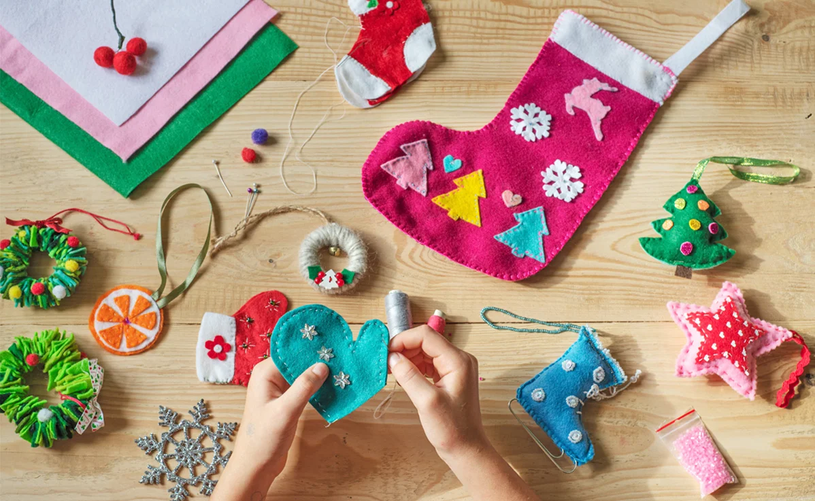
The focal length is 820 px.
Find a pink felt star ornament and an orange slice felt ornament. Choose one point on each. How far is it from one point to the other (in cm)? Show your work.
Pink felt star ornament: pixel (731, 342), depth ≈ 69.0 cm
Orange slice felt ornament: pixel (140, 304), depth ≈ 71.4 cm
Gap in the image plane ≈ 50.4 cm
Depth gap = 71.4 − 69.0 = 2.4 cm
Straight-line distance = √(gap in the image plane² + depth gap²) = √(50.4² + 2.4²) = 50.5 cm
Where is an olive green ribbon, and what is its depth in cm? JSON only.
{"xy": [162, 257], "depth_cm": 72.2}
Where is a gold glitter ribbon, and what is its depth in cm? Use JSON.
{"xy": [749, 164], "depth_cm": 73.8}
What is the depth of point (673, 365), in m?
0.722
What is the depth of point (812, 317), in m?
0.733
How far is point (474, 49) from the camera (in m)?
0.759
